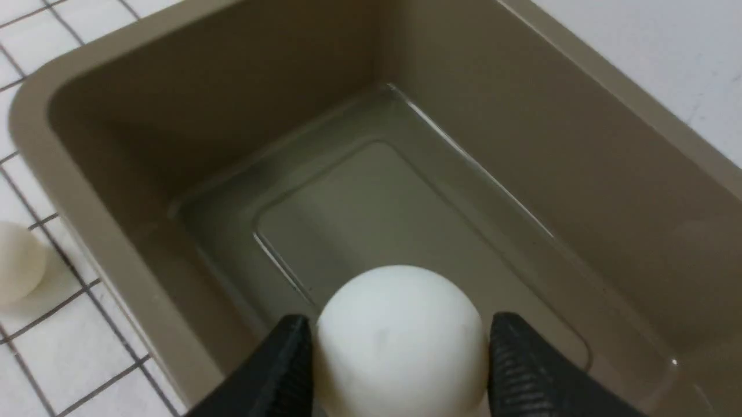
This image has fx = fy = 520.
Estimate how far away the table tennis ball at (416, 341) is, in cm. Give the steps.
Real span: about 3.6 cm
Opposite edges: (315, 341), (486, 341)
Span in the image = 486 - 315 = 171 px
Distance from the camera = focal length * real span / span in the image = 520 * 3.6 / 171 = 10.9 cm
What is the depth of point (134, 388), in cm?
24.2
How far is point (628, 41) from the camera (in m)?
0.242
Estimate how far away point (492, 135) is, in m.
0.307
